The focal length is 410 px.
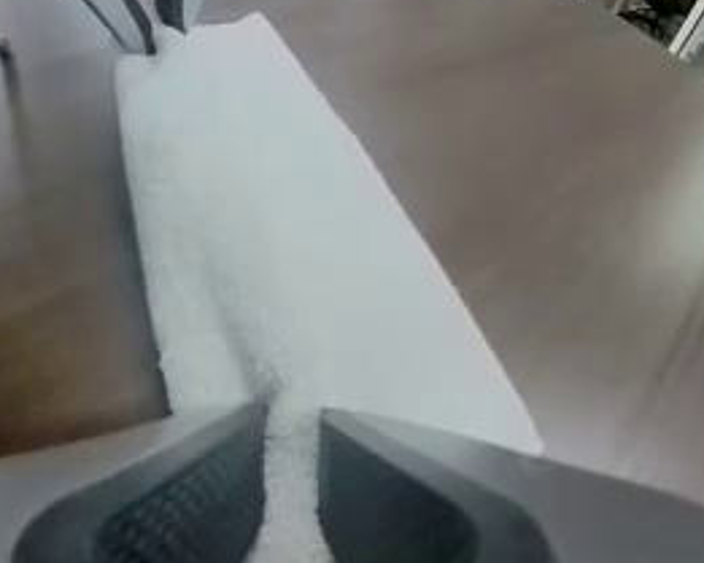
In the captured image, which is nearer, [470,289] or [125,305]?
[125,305]

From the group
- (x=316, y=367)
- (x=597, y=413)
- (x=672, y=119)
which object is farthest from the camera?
(x=672, y=119)

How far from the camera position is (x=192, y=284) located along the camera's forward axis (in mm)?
137

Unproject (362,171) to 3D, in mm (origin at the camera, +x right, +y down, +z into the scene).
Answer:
(6, -51, 183)

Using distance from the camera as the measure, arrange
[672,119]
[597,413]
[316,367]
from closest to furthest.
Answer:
1. [316,367]
2. [597,413]
3. [672,119]

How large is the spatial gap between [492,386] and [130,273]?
0.466 ft

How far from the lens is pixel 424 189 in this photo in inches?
7.80

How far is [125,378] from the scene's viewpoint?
0.401 feet

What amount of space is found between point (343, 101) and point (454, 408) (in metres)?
0.175

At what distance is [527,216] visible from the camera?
205mm

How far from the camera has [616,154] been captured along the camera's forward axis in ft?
0.859

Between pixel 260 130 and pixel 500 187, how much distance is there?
13.0 centimetres

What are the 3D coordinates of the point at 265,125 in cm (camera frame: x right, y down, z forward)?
(-4.0, -7.4, 17.9)

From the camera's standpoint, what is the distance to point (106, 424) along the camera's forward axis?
11.3 cm

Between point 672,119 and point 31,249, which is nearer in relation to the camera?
point 31,249

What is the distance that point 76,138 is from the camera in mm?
166

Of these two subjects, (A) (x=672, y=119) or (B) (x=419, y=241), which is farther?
(A) (x=672, y=119)

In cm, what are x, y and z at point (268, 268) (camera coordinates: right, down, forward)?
(-3.0, -0.4, 14.2)

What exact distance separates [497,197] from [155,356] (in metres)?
0.177

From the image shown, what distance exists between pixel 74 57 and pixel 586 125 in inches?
14.40

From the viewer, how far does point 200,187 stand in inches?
5.87

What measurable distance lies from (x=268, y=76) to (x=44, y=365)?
0.179 metres

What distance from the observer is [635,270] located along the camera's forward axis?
203 millimetres
